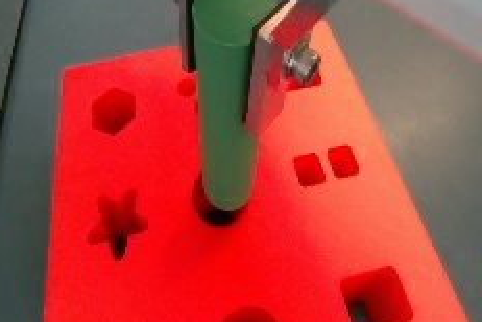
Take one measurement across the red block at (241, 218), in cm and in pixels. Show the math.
Actual size ≈ 23.1 cm
Edges: (53, 218), (418, 218)
Apparent size = 418 − 53 = 365 px
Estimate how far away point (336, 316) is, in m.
0.179
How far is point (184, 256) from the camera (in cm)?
19.6
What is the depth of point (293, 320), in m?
0.178
